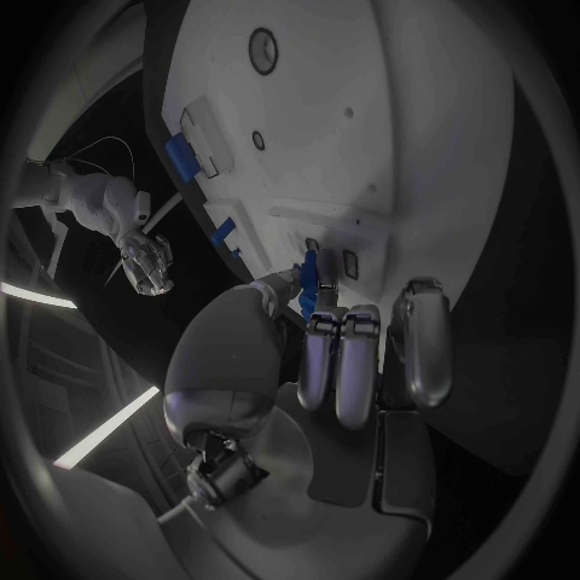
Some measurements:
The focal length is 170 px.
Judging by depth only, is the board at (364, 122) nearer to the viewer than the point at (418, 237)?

yes

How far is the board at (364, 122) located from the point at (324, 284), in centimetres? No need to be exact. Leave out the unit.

9

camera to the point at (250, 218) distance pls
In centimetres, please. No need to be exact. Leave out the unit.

20

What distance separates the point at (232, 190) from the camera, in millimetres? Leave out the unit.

187

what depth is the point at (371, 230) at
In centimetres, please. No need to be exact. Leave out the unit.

9

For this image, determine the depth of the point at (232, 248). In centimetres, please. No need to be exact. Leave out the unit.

31

